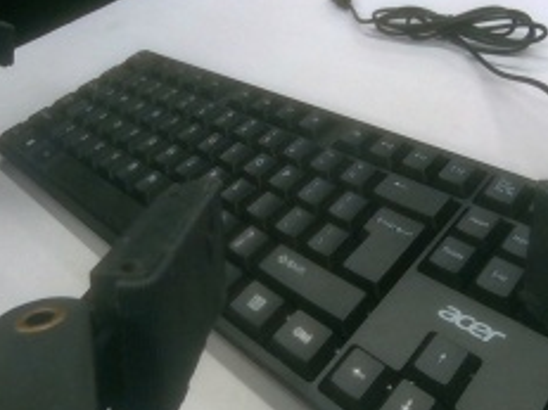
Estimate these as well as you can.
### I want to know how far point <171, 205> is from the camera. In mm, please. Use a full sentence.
The z-distance from the camera to point <171, 205> is 92 millimetres.

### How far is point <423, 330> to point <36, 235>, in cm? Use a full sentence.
Taking depth into account, point <423, 330> and point <36, 235> are 21.6 centimetres apart.

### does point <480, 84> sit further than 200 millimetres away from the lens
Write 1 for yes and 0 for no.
1

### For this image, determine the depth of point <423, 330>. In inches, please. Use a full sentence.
From the lens, point <423, 330> is about 6.8 inches away.

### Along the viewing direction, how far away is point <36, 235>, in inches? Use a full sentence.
Point <36, 235> has a depth from the camera of 11.5 inches.

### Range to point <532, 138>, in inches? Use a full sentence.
Measured from the camera, point <532, 138> is 10.0 inches away.

